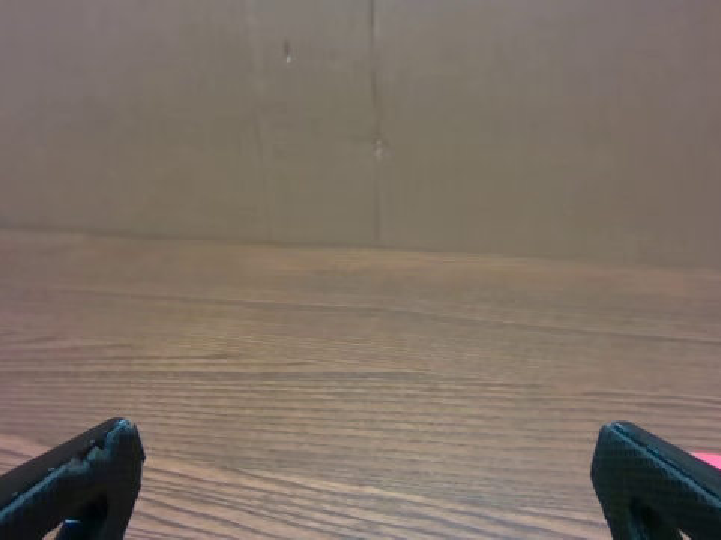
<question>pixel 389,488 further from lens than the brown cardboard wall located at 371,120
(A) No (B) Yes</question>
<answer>A</answer>
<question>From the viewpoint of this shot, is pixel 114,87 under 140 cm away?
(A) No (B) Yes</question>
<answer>B</answer>
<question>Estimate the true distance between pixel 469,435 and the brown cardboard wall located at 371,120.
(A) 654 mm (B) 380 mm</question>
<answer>B</answer>
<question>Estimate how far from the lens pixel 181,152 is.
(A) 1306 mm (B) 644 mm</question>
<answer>B</answer>
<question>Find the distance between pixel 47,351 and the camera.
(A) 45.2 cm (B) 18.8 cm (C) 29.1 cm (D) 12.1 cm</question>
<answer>A</answer>
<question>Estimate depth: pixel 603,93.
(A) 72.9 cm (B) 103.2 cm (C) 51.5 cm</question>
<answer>C</answer>
